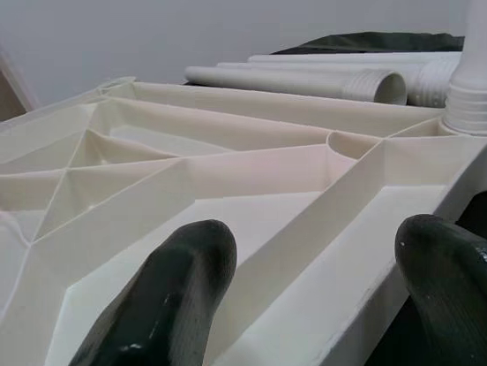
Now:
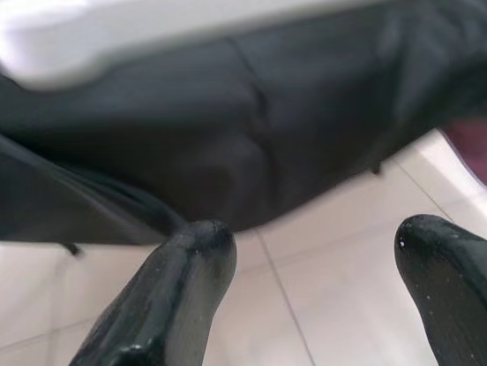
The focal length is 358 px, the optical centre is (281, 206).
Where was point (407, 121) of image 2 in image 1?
out of view
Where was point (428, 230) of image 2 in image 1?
on the gripper
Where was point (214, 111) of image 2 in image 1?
out of view
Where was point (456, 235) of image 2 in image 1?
on the gripper
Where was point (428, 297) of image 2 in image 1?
on the gripper
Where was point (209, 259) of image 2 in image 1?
on the gripper
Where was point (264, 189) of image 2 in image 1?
out of view
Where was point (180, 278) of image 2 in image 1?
on the gripper
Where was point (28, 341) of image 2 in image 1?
out of view
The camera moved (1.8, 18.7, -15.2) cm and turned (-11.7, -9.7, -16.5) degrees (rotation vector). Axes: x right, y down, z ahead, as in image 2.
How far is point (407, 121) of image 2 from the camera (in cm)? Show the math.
Same point in image 1: out of view, so can't triangulate
Depth: about 23.7 cm
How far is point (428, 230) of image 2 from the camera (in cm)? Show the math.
Same point in image 1: it moves with the camera, so can't triangulate
Depth: about 8.6 cm
